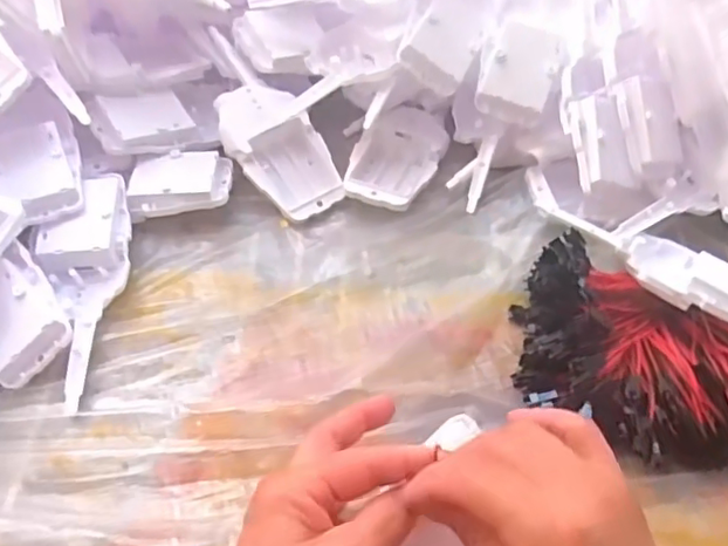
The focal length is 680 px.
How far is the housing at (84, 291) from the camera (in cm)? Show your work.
Opposite edges: (118, 174), (67, 413)
True size ≈ 15.1 cm
Size in pixels = √((118 - 67)² + (413 - 174)²) = 244 px
Distance from the camera = focal length · true size / size in pixels = 680 · 15.1 / 244 = 42.1 cm
